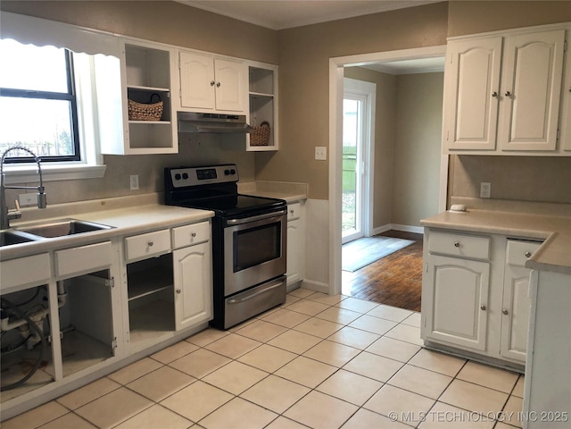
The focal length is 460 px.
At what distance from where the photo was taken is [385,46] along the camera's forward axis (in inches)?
144

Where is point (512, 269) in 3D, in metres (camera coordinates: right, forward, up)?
(1.34, 2.69, -0.32)

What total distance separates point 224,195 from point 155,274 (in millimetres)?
984

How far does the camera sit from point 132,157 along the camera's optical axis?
3.39 m

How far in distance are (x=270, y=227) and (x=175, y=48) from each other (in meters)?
1.53

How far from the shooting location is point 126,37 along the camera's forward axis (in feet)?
10.0

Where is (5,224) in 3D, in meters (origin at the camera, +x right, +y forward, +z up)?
(-1.60, 2.61, -0.06)

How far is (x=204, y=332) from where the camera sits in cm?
340

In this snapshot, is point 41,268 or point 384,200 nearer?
point 41,268

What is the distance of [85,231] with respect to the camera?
2.82 meters

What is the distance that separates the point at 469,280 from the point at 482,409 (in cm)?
76

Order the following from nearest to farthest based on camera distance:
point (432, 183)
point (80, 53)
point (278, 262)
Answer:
point (80, 53), point (278, 262), point (432, 183)

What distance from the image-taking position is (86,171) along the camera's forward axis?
3070 millimetres

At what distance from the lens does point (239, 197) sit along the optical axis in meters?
3.97

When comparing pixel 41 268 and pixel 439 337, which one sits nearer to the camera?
pixel 41 268

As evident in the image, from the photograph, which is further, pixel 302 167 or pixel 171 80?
pixel 302 167

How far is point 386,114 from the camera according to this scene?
664 centimetres

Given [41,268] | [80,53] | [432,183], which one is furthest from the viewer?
[432,183]

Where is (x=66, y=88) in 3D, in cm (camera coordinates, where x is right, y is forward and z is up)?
(-149, 310, 86)

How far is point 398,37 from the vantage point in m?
3.58

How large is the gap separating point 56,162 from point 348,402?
240cm

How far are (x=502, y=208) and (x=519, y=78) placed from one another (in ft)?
2.95

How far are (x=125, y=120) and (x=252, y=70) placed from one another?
165cm
